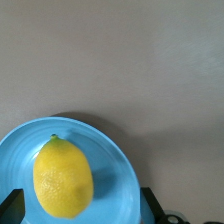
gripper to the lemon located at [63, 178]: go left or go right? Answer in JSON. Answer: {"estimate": "left"}
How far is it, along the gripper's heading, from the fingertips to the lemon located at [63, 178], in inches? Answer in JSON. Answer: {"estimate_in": 1.0}
